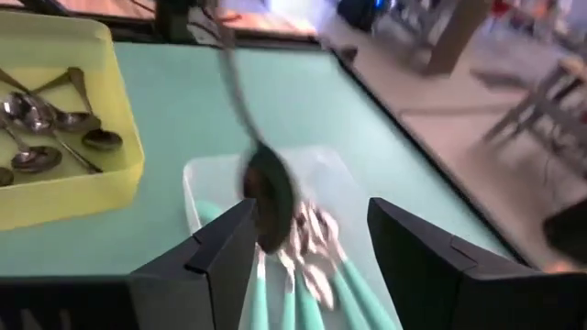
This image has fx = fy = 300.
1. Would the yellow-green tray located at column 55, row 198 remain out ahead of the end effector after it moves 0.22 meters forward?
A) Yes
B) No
B)
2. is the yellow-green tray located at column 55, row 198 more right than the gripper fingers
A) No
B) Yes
A)
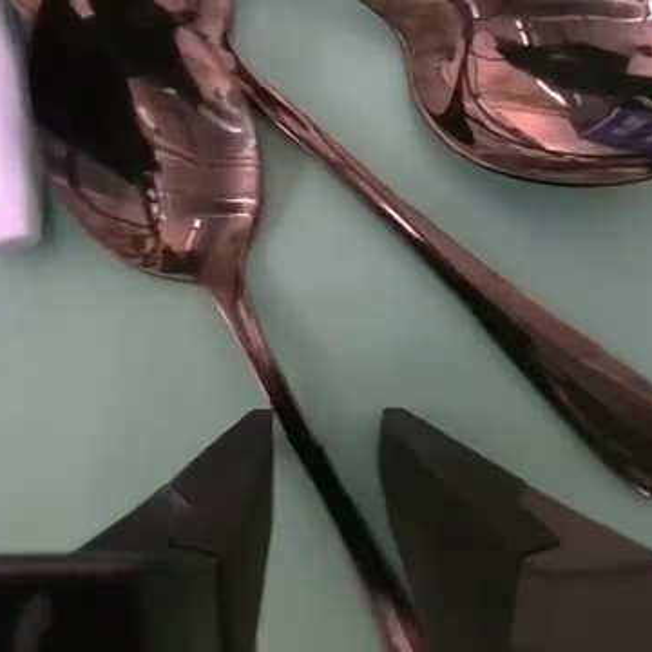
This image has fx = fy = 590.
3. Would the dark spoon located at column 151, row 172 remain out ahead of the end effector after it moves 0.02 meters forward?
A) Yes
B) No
B)
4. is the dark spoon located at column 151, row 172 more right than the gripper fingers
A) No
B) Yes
A)
